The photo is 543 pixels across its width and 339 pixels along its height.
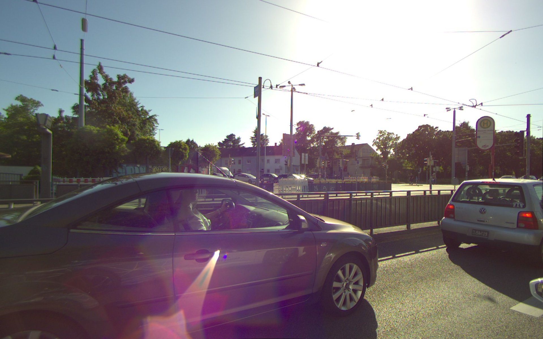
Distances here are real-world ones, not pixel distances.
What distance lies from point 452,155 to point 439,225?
51.4 metres

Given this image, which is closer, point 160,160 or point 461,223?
point 461,223

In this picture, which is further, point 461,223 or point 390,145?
point 390,145

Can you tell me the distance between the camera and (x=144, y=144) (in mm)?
21980

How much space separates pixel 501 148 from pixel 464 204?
276ft

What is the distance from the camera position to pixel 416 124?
69.0 metres

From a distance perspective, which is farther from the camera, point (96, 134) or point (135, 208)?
point (96, 134)

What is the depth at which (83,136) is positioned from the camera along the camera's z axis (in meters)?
19.4

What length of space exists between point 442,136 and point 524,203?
6746 centimetres

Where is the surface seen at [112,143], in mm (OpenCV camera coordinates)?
(-11667, -1981, 20123)

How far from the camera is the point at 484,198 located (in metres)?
5.37

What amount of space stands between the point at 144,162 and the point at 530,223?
22945mm

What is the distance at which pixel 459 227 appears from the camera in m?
5.40

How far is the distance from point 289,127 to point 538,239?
31.0 m

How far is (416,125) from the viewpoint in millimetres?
69162

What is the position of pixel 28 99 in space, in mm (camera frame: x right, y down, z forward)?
(-31821, -8982, 36145)

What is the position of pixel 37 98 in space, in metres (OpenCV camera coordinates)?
(-31.71, -9.43, 37.46)

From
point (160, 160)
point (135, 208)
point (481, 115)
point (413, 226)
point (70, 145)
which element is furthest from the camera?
point (160, 160)

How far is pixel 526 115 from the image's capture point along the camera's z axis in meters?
12.1

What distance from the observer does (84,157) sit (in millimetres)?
19147

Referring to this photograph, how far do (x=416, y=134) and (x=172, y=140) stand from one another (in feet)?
201

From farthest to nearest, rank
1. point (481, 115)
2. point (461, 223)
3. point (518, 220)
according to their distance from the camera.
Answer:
point (481, 115), point (461, 223), point (518, 220)

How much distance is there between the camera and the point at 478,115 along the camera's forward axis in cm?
1018
